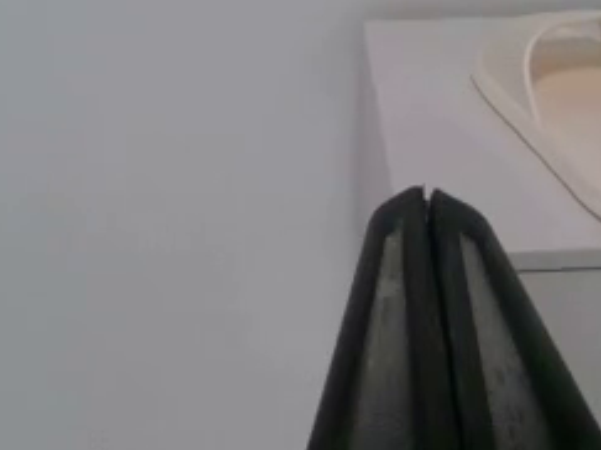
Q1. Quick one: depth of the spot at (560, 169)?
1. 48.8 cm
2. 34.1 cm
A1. 2. 34.1 cm

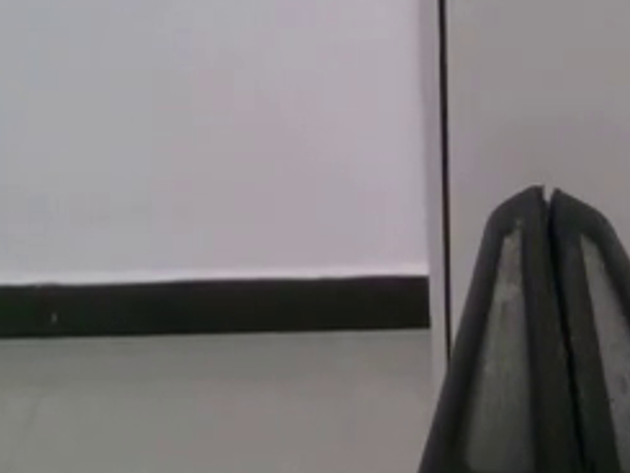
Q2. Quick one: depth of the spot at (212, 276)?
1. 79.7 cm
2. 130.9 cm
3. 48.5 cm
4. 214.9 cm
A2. 1. 79.7 cm

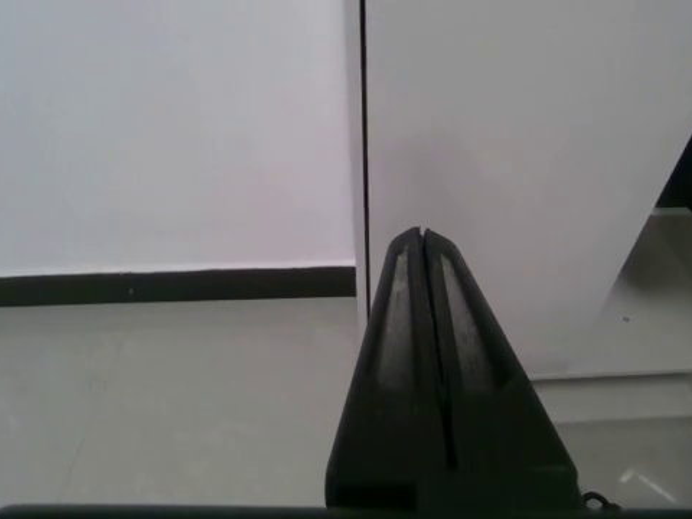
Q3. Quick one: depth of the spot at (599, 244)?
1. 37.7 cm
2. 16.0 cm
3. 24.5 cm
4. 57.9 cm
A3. 1. 37.7 cm

